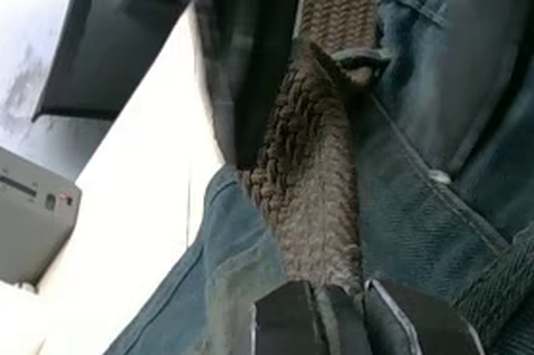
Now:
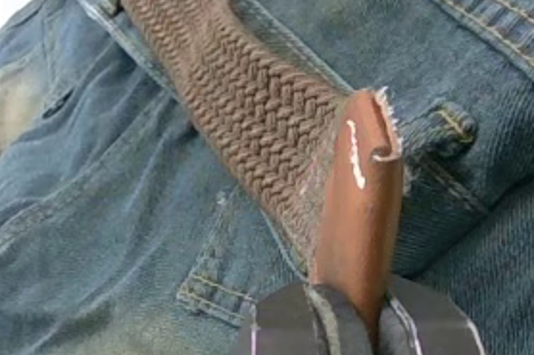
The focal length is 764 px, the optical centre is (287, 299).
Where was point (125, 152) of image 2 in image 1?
hidden
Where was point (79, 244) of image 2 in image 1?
hidden
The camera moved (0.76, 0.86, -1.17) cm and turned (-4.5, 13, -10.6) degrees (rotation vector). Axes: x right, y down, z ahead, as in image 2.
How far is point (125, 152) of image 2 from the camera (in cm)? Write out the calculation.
Same point in image 1: hidden, so can't triangulate
Depth ~ 29.4 cm
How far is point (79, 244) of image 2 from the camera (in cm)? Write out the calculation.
Same point in image 1: hidden, so can't triangulate
Depth ~ 27.8 cm
